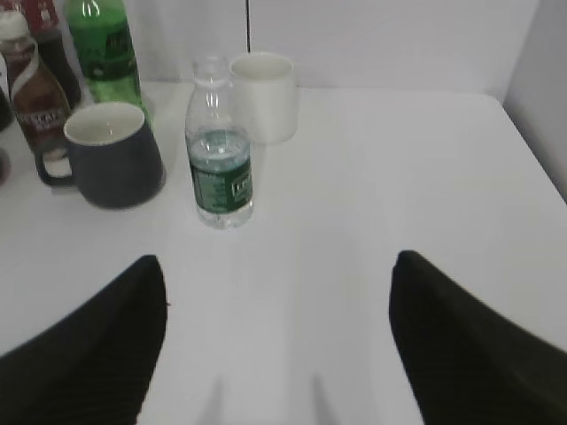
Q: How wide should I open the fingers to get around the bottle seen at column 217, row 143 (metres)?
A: Approximately 0.052 m.
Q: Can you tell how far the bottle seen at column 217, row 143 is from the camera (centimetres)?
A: Somewhere near 36.5 cm.
